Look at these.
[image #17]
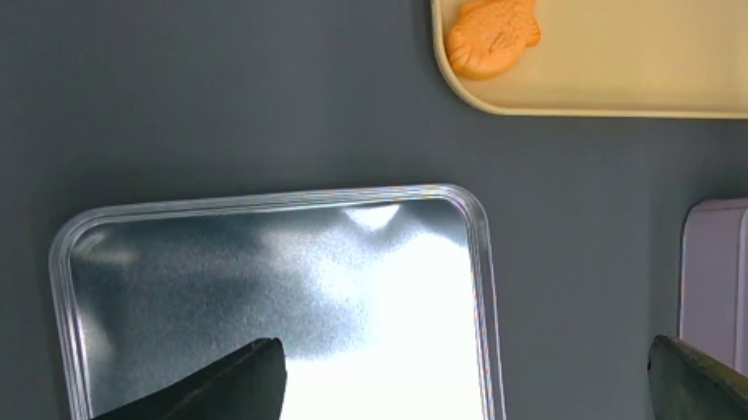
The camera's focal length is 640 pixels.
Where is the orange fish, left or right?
right
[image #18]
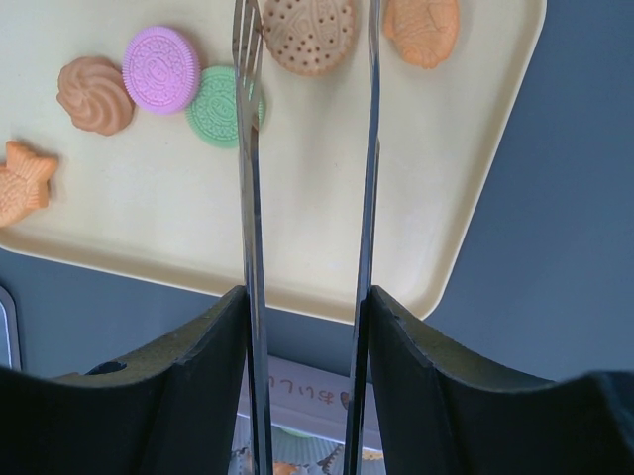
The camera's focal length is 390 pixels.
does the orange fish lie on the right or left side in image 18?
left
